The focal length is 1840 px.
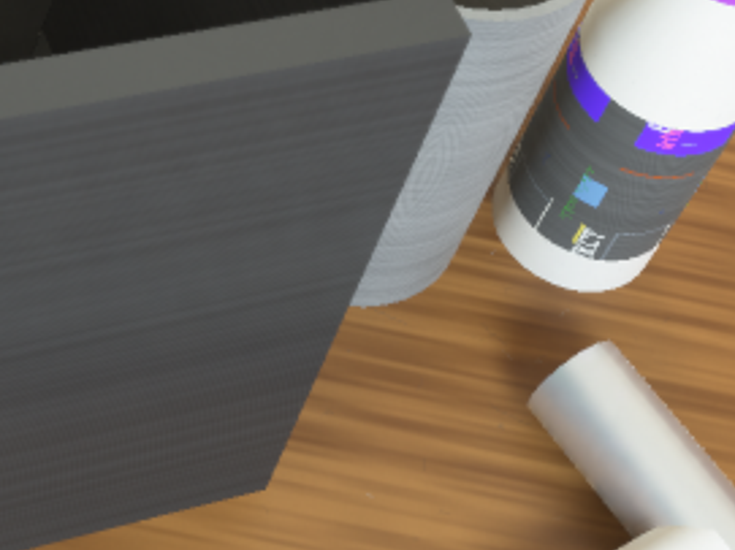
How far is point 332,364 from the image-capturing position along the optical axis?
1.561 ft

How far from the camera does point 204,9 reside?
0.39 meters

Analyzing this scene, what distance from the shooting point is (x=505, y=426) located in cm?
47.9

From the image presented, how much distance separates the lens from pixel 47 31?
19.89 inches

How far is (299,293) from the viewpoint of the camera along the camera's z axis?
14.59 inches
